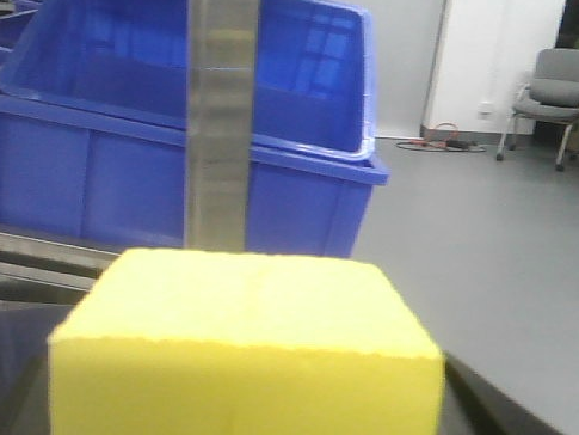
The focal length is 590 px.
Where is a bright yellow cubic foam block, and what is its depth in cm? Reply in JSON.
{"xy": [242, 397], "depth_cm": 7.4}
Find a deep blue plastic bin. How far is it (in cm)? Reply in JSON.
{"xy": [102, 49], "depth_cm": 91.2}
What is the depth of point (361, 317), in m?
0.08
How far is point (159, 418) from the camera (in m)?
0.07
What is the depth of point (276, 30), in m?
0.89
